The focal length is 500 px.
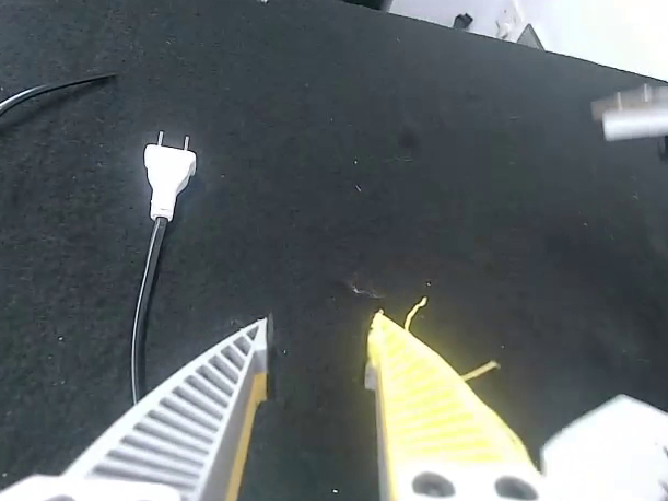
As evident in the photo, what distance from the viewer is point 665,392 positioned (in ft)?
0.79

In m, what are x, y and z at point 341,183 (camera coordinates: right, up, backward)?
(0.004, 0.037, -0.271)

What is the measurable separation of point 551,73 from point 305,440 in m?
0.35

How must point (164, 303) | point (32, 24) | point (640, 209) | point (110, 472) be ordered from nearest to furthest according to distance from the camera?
point (110, 472) → point (164, 303) → point (32, 24) → point (640, 209)

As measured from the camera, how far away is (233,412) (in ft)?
0.33

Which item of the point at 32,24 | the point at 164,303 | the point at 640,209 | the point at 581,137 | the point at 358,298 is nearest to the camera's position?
the point at 164,303

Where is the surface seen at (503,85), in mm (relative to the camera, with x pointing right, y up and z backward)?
(126, 122, -373)

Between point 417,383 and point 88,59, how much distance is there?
0.27m

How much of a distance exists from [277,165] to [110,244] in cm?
9.5

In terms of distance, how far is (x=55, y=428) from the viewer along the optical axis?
167 mm

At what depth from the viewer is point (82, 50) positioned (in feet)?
0.93

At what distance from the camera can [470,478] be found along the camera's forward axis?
78 mm

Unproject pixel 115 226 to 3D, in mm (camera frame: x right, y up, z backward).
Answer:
(-96, 10, -218)

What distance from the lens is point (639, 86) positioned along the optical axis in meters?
0.42

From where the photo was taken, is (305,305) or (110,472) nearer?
(110,472)

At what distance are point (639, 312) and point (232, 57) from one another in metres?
0.28

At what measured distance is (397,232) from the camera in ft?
0.85

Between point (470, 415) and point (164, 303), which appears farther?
point (164, 303)

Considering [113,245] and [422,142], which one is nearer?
[113,245]

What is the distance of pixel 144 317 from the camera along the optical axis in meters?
0.20

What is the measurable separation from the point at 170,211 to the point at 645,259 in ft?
0.87

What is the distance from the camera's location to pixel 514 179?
311mm

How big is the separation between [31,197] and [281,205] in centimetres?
11.2
